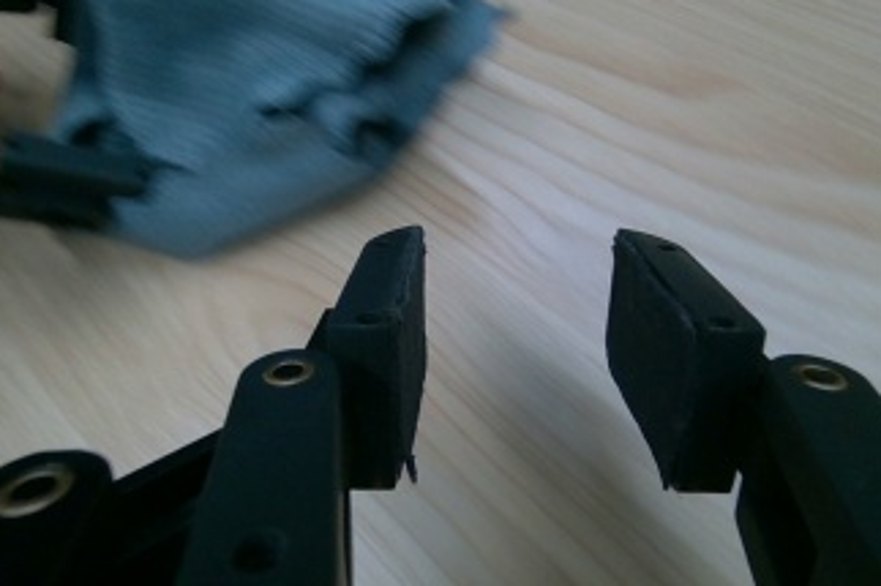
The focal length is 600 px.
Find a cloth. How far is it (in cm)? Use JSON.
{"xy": [276, 44], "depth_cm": 14.8}
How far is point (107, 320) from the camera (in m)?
0.150
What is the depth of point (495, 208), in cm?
15.2
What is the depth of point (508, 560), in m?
0.113
